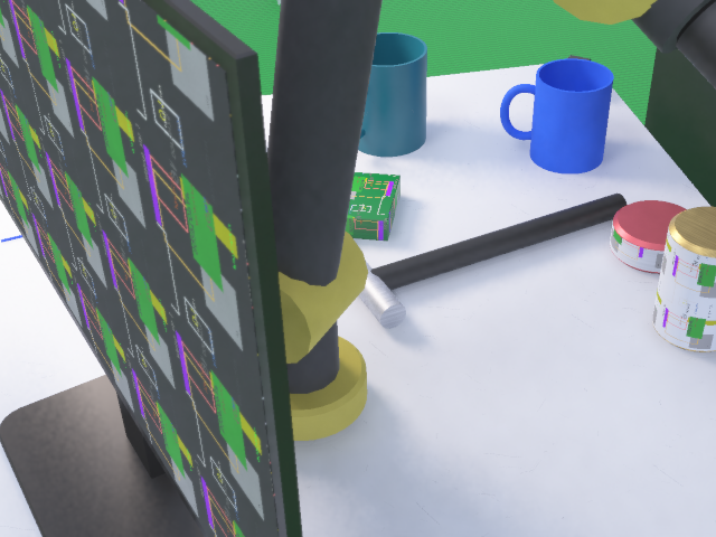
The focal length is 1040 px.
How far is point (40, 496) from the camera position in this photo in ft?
2.608

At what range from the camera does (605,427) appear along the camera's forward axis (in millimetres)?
852

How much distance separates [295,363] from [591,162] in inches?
19.59

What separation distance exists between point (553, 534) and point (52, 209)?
433mm

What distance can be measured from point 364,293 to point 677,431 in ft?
0.989

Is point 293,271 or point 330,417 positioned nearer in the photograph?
point 293,271

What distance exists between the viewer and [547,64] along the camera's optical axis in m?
1.161

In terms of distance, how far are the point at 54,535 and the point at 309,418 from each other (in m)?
0.212

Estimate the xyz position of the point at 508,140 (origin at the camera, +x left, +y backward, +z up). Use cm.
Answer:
(-17.7, -122.9, 15.1)

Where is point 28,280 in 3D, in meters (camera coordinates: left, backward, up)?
(0.331, -1.035, -0.012)

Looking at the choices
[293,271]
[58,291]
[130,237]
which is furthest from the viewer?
[58,291]

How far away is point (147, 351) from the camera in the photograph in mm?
607

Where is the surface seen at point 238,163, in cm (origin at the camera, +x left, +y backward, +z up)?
(4.2, -36.3, 3.7)

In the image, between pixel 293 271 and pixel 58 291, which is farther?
pixel 58 291

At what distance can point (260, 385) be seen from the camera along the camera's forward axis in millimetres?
429

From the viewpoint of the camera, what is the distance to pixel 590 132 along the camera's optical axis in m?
1.136

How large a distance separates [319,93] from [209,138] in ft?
0.954

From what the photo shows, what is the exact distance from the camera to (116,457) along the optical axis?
826 mm

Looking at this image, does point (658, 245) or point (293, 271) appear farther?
point (658, 245)

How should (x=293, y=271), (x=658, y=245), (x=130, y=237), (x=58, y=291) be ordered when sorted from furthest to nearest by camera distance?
1. (x=658, y=245)
2. (x=58, y=291)
3. (x=293, y=271)
4. (x=130, y=237)

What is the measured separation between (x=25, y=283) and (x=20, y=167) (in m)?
0.267

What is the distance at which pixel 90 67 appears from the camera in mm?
499

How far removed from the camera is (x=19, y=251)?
3.531ft
